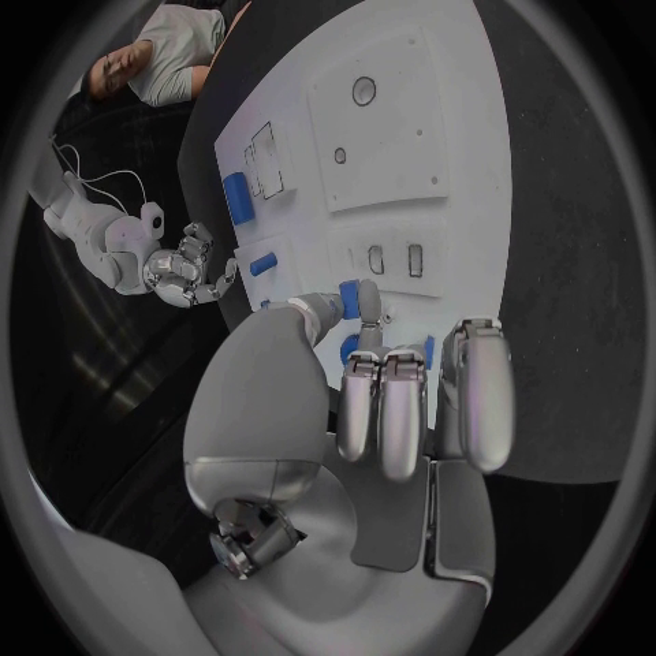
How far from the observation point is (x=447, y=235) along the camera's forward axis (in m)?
0.123

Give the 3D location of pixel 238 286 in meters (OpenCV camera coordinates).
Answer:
(-0.202, -0.074, 0.374)

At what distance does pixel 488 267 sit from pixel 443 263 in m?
0.039

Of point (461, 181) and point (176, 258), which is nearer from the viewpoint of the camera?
point (461, 181)

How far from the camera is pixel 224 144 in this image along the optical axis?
0.214 m

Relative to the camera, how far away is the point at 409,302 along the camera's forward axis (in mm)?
168

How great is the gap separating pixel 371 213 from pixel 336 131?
0.224 ft

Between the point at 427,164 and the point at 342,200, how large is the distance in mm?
78

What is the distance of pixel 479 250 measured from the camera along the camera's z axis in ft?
0.366

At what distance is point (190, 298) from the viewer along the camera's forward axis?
234 millimetres

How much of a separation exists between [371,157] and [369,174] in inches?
0.44

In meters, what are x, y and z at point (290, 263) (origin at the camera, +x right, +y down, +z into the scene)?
(-0.051, -0.067, 0.229)

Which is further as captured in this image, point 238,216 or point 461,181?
point 238,216

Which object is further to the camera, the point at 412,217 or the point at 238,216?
the point at 238,216

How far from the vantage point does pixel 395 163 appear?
11.5 centimetres

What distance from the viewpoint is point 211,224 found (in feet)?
1.141

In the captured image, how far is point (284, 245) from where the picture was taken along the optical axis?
22.0cm

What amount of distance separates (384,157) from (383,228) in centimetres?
4.8

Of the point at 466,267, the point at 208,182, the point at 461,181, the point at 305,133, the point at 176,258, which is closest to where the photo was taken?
the point at 461,181

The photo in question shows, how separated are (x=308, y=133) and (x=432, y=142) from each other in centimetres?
12.1

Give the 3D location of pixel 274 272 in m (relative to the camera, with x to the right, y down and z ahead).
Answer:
(-0.080, -0.063, 0.250)

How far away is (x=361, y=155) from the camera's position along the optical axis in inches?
4.98

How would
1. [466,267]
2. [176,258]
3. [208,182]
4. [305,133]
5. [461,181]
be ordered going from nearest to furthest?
[461,181]
[466,267]
[305,133]
[176,258]
[208,182]
